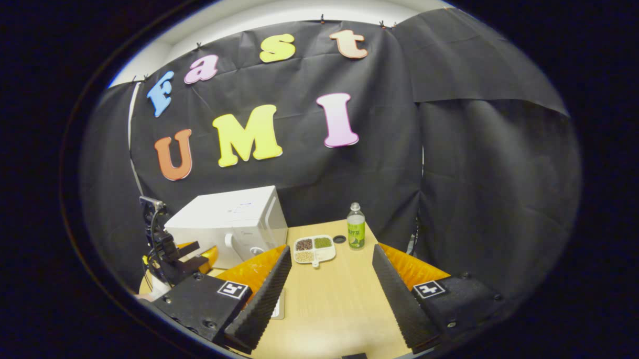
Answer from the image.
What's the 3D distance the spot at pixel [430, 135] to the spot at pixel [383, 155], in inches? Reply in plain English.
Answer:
The spot at pixel [430, 135] and the spot at pixel [383, 155] are 11.3 in apart.
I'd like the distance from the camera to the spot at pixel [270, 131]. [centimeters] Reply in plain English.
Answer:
The distance from the camera to the spot at pixel [270, 131] is 77.0 cm.
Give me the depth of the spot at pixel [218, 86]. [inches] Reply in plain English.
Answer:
From the viewpoint of this photo, the spot at pixel [218, 86] is 25.1 in away.
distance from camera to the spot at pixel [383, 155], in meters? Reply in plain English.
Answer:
Along the camera's viewing axis, the spot at pixel [383, 155] is 0.820 m out.
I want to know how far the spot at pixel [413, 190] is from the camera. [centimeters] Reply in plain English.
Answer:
The camera is separated from the spot at pixel [413, 190] by 88.5 cm.
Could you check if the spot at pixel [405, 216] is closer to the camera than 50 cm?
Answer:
Nope
